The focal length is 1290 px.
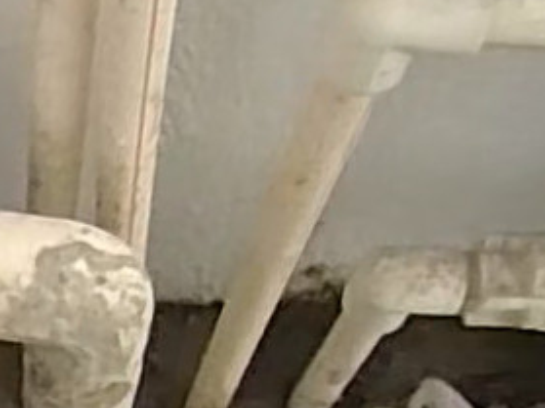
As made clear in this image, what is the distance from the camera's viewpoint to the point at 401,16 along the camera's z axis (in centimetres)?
37.9

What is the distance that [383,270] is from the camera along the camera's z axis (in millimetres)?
545

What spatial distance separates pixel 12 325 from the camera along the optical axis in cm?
39.5

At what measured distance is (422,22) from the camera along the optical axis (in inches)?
14.97

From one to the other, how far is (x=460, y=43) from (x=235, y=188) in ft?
0.775

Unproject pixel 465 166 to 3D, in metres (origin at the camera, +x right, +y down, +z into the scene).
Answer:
(0.089, -0.017, 0.621)

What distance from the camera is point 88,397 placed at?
1.488ft

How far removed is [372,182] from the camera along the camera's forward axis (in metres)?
0.634

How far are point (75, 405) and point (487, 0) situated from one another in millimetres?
197

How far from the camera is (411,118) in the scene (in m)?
0.584

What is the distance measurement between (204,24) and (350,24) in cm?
13.2

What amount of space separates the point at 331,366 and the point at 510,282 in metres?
0.127

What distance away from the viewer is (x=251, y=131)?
0.565m

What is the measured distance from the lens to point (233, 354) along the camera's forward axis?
0.610 meters

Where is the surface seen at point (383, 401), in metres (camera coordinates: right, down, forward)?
(0.065, 0.116, 0.765)

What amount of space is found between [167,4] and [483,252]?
23.7cm

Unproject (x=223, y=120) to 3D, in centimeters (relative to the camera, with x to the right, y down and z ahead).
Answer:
(-2.1, -3.6, 56.2)
